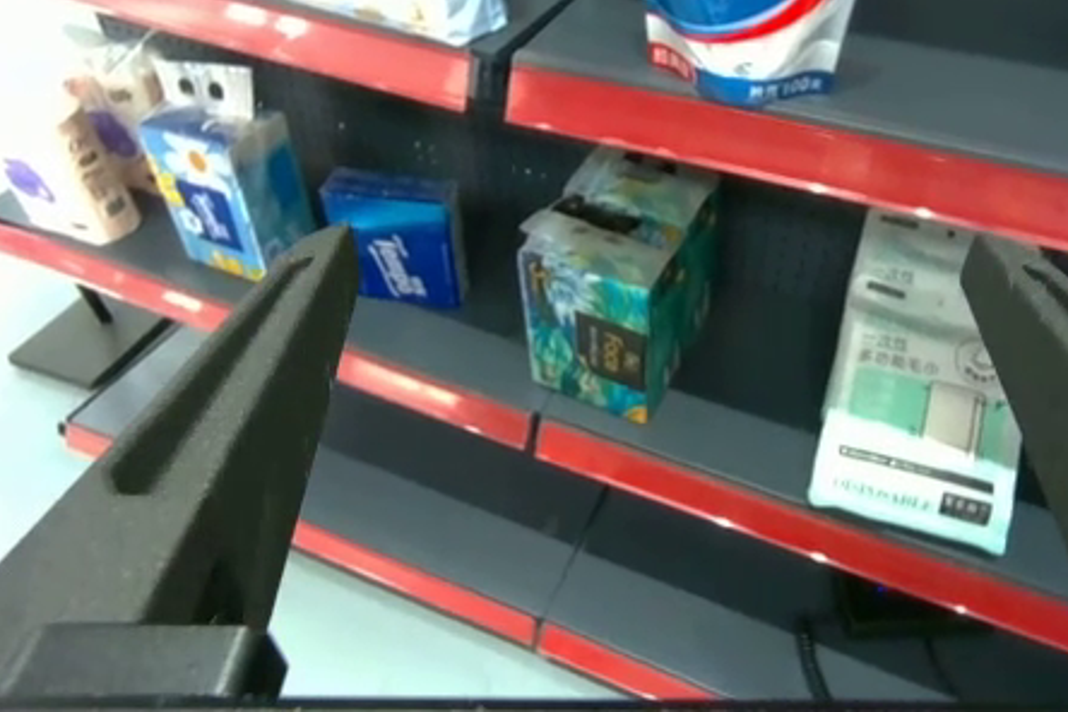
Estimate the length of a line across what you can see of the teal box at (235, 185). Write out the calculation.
True size ≈ 14.4 cm
Edges: (170, 204), (297, 167)
Apparent size = √((297 − 170)² + (204 − 167)²) = 132 px
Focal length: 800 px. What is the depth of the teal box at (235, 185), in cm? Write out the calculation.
Distance from the camera = focal length × true size ÷ apparent size = 800 × 14.4 ÷ 132 = 87.3 cm
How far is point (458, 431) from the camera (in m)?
1.190
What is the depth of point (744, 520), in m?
0.743
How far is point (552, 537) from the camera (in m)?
1.069
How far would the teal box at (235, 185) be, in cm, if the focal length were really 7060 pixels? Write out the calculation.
Distance from the camera = focal length × true size ÷ apparent size = 7060 × 14.4 ÷ 132 = 770.2 cm
